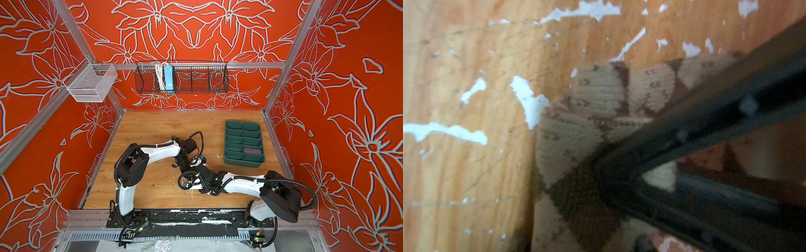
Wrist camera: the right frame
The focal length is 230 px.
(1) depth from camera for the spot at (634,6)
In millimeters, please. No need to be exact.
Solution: approximately 107 mm
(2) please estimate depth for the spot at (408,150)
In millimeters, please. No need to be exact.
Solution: approximately 72 mm
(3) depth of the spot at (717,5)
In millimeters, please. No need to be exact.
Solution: approximately 134 mm
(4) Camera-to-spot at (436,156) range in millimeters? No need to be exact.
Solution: approximately 77 mm
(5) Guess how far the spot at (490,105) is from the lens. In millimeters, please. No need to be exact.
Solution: approximately 83 mm
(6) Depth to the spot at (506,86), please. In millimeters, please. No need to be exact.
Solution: approximately 85 mm
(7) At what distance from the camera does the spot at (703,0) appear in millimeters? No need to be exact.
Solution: approximately 128 mm
